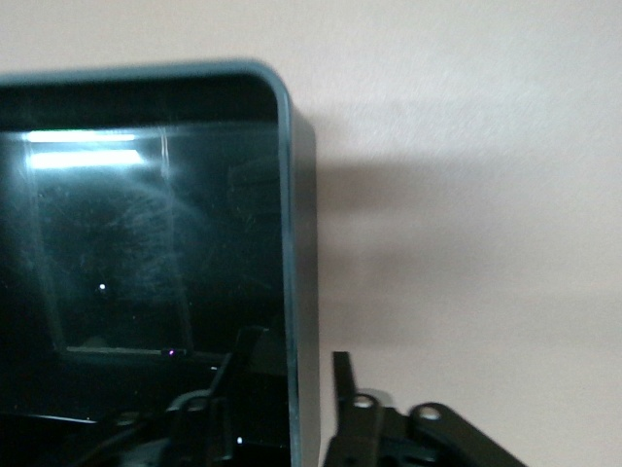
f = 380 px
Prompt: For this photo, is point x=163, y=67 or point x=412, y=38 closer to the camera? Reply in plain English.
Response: In the comparison between point x=163, y=67 and point x=412, y=38, the closer to the camera is point x=163, y=67.

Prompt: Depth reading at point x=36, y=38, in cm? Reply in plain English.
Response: From where the picture was taken, point x=36, y=38 is about 23.2 cm away.

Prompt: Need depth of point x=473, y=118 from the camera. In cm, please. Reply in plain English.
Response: From the look of it, point x=473, y=118 is 19.9 cm from the camera.

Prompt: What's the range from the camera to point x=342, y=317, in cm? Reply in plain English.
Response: From where the picture was taken, point x=342, y=317 is about 23.6 cm away.

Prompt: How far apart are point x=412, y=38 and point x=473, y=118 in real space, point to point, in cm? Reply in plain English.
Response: In the real scene, point x=412, y=38 and point x=473, y=118 are separated by 5.3 cm, point to point.

